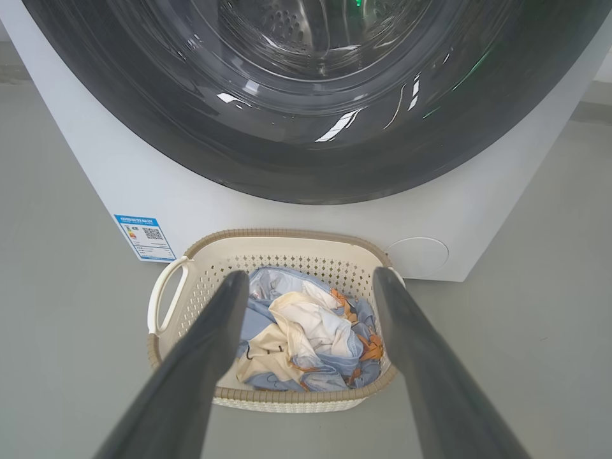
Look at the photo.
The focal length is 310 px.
Depth of the spot at pixel (76, 204) from the viewer?
Close to 67.7 centimetres.

Is it the case that the spot at pixel (46, 167) lies farther from the camera than the spot at pixel (597, 142)? Return a boolean.
false

Camera-to-spot at pixel (220, 150) range?
Its depth is about 33.4 centimetres.

Quick one: the spot at pixel (548, 226) or the spot at pixel (477, 112), which is farther out from the camera?
That would be the spot at pixel (548, 226).

Report the depth value at the spot at pixel (340, 131).
31.8 centimetres or so.

